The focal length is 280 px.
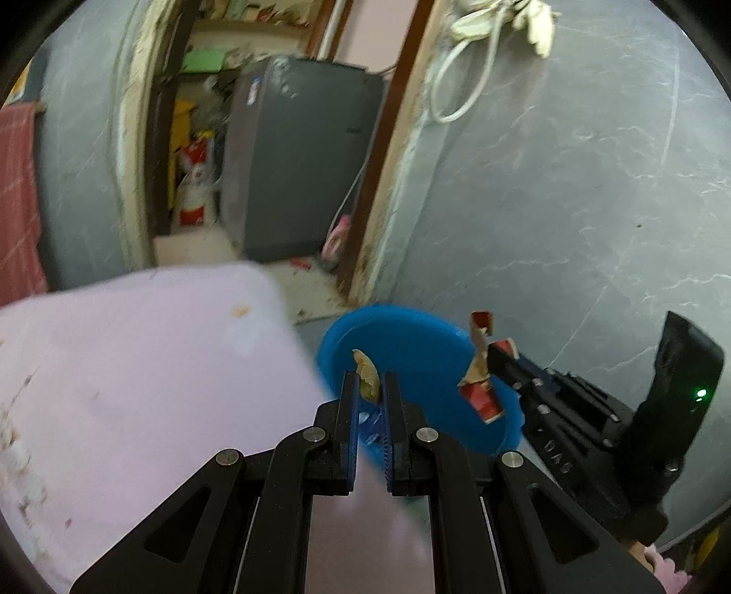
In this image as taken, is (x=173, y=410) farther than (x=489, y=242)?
No

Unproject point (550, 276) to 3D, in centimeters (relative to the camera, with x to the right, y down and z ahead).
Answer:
(43.6, -7.5, 56.2)

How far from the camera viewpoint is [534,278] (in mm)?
599

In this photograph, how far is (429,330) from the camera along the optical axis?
42.6 cm

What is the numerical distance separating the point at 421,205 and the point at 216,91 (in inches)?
48.49

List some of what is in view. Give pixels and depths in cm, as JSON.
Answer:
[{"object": "yellow peel scrap", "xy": [366, 377], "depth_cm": 12.4}]

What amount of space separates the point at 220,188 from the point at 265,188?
57.7cm

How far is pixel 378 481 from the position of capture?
0.13 metres

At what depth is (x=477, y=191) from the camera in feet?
2.25

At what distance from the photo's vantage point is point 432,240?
2.820ft

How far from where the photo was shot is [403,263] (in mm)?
996

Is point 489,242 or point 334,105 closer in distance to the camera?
point 489,242

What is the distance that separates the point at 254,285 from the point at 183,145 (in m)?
1.40

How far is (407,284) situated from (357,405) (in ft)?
3.00

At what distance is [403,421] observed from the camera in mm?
85

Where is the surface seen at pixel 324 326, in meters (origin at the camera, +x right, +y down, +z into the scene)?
(-0.149, 0.061, 0.960)

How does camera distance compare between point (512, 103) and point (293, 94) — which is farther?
point (293, 94)

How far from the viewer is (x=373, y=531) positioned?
10.6 centimetres
